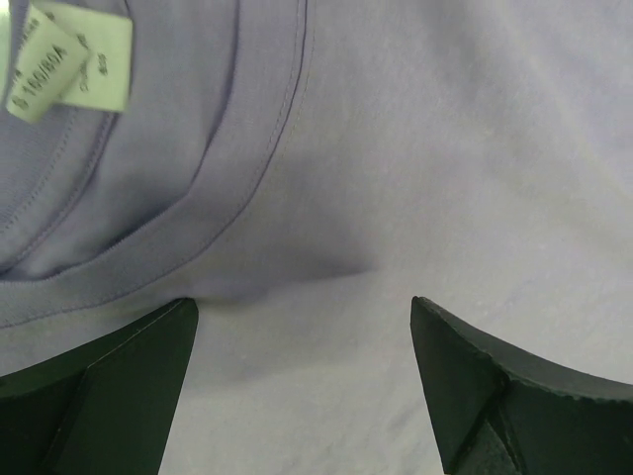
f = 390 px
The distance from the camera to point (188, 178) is 12.9 cm.
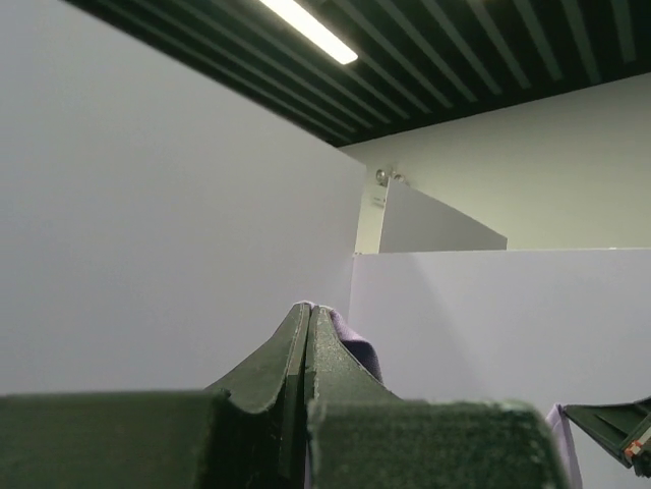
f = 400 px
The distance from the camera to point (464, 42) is 281.7 cm.
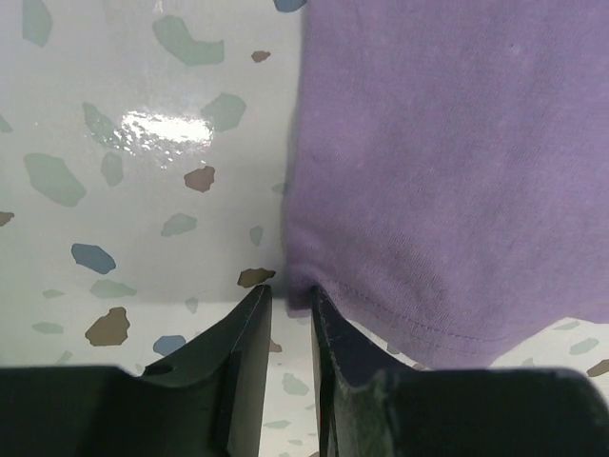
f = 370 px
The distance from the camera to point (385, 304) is 13.9 cm.
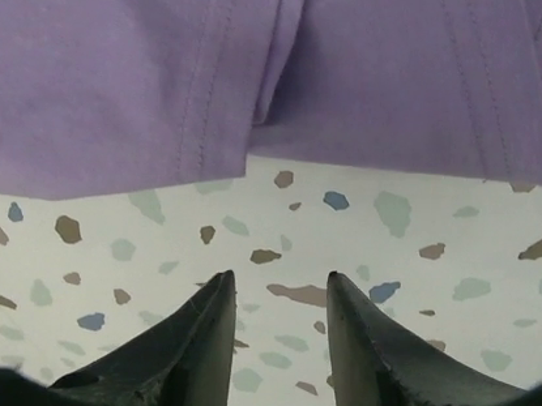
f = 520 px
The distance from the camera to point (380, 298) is 21.4 cm.
